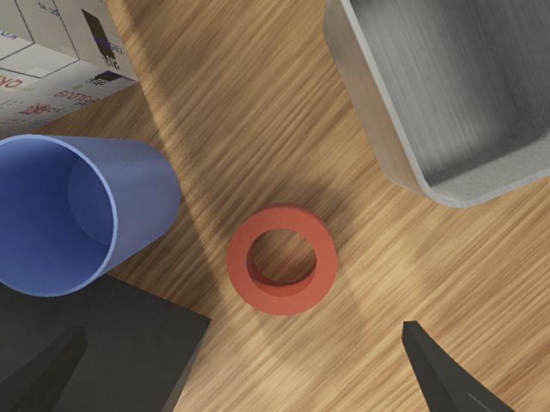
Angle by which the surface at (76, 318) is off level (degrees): 90 deg
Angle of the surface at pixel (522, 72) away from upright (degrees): 0 deg
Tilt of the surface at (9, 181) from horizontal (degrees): 89 deg
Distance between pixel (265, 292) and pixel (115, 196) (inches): 3.2 inches
